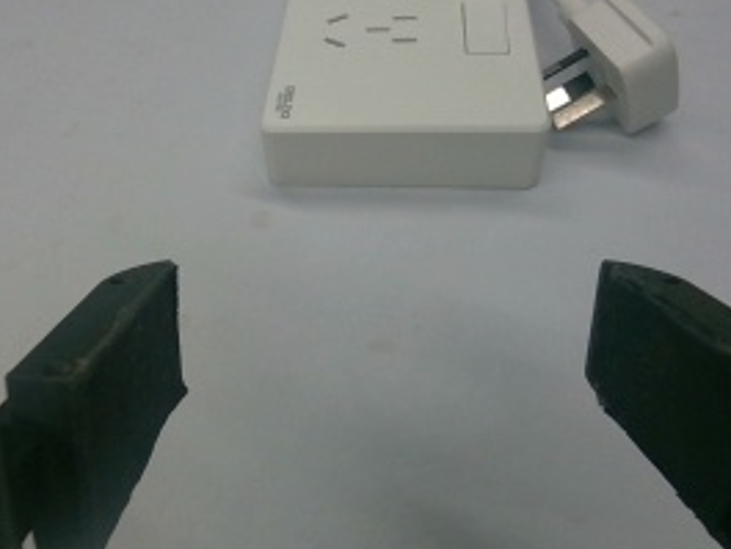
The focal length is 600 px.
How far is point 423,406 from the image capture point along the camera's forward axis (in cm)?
15.2

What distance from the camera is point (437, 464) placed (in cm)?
14.4

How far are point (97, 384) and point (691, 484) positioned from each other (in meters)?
0.07

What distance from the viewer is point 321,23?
206mm

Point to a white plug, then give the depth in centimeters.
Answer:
[619, 62], 17.9 centimeters

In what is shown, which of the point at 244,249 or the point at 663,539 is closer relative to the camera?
the point at 663,539

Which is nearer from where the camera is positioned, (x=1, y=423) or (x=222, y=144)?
(x=1, y=423)

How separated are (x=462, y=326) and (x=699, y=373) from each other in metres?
0.09

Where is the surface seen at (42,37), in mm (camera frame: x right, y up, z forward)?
(-142, 105, 253)

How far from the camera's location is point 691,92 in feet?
0.71

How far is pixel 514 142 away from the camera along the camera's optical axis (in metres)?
0.18

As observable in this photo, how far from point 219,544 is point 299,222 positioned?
9.5 cm

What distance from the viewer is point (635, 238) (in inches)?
7.09

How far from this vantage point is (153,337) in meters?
0.08

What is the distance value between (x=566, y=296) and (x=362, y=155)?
0.236 ft

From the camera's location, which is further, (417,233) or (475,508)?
(417,233)

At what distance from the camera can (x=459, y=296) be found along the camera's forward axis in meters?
0.17

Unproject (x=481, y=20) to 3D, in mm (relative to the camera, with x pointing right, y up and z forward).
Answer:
(39, 86, 203)

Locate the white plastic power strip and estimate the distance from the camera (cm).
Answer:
(404, 56), 19.3 cm
